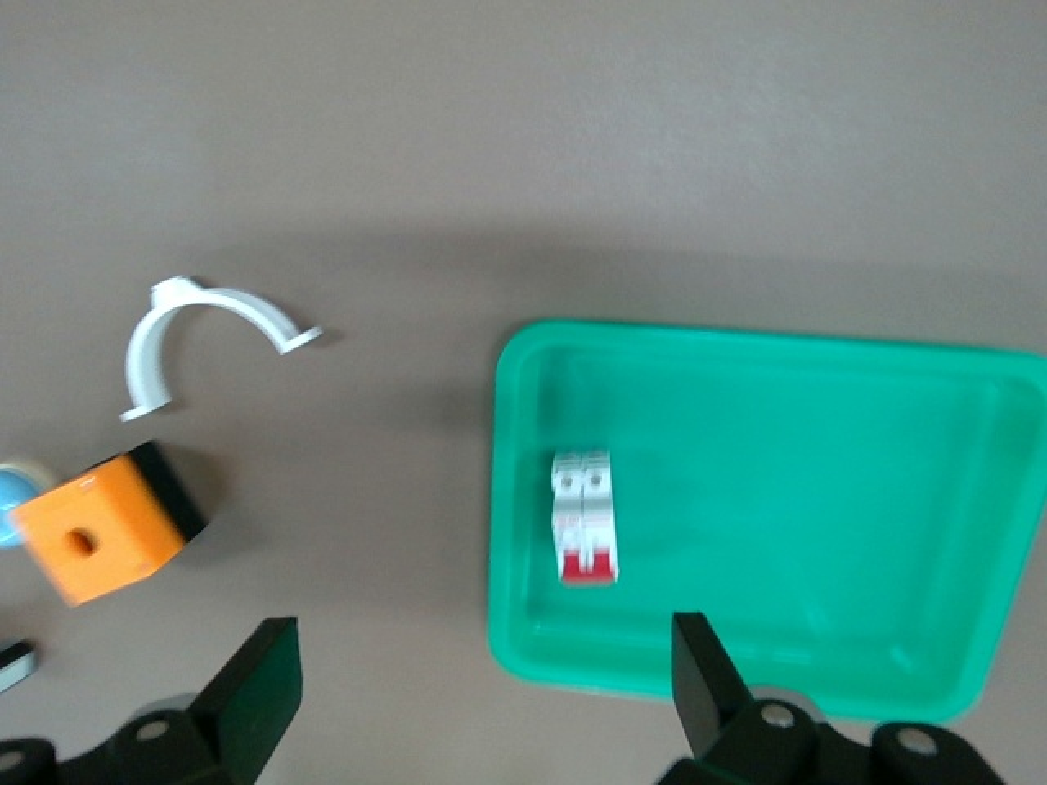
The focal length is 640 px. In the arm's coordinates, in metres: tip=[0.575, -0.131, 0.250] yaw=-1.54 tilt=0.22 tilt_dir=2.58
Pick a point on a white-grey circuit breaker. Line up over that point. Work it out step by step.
White-grey circuit breaker: at (586, 517)
Spot straight below the gripper: (554, 372)
Gap right in the picture ≈ 0.023 m
Gap up in the picture ≈ -0.072 m
Picture right, in the arm's axes = (cos(yaw), sin(yaw)) = (cos(-1.54), sin(-1.54)) = (0.031, -1.000)
Picture up, in the arm's axes = (-sin(yaw), cos(yaw)) = (1.000, 0.031)
Move = gap right * picture right + gap up * picture up = 0.023 * (0.031, -1.000) + (-0.072) * (1.000, 0.031) = (-0.071, -0.025) m
Target = tip + move = (0.575, -0.131) + (-0.071, -0.025) = (0.504, -0.156) m
Distance to move = sqrt((-0.071)^2 + (-0.025)^2) = 0.075 m
Lined up already (within 0.02 m)? 0.075 >= 0.02, so no
